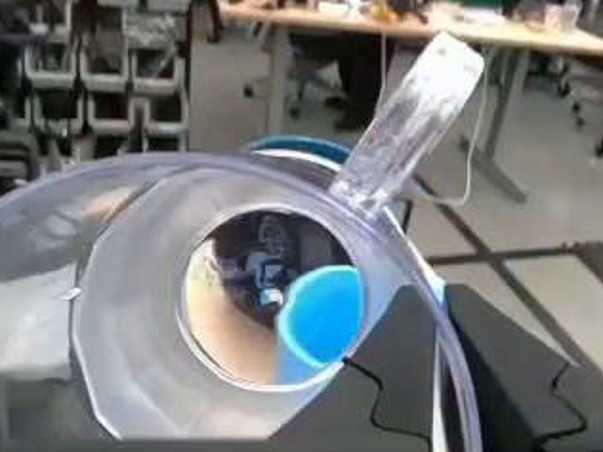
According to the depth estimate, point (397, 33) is 2.4 m from the camera.
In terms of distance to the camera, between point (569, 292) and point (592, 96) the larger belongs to point (592, 96).
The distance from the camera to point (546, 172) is 3.2 m.
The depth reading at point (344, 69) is 2.8 m.
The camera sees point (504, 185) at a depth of 3.0 m.
